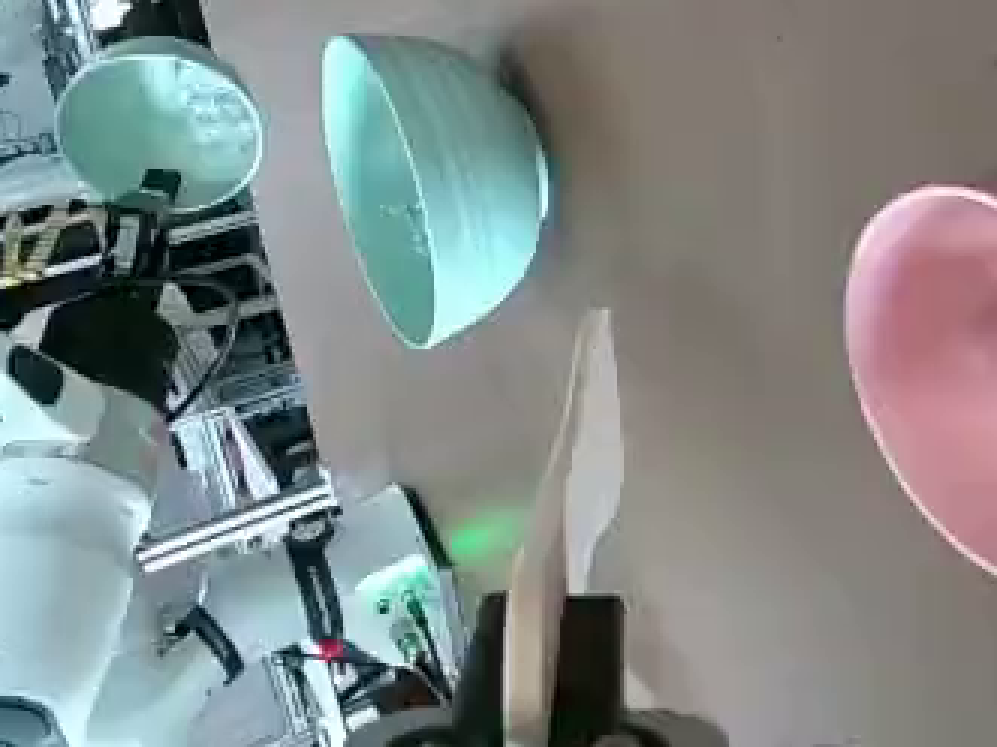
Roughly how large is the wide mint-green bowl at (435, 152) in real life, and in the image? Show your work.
Real size: about 16.8 cm
Edge pixels: (394, 37), (487, 314)
Apparent size = sqrt((487 - 394)^2 + (314 - 37)^2) = 292 px
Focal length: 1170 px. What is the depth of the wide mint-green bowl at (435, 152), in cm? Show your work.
Distance from the camera = focal length * real size / apparent size = 1170 * 16.8 / 292 = 67.3 cm
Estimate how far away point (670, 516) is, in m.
0.69
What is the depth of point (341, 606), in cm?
123.8
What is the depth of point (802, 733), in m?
0.61
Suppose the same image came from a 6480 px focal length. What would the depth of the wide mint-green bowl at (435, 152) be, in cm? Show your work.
Distance from the camera = focal length * real size / apparent size = 6480 * 16.8 / 292 = 372.8 cm
